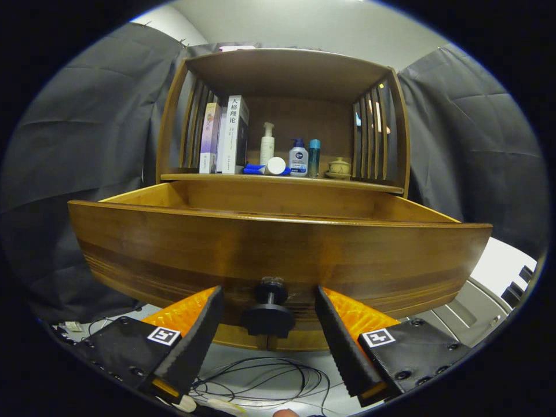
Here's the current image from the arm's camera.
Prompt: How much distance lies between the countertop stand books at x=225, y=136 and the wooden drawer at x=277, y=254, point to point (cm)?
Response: 44.1

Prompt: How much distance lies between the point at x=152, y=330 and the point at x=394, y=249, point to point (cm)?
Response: 18.0

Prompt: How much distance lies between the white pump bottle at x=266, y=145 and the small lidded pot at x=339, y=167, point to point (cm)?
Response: 24.2

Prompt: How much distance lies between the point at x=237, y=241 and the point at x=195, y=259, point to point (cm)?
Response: 4.4

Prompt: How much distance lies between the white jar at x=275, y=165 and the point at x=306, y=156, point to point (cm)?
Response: 24.0

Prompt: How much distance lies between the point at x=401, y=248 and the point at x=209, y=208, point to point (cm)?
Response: 42.9

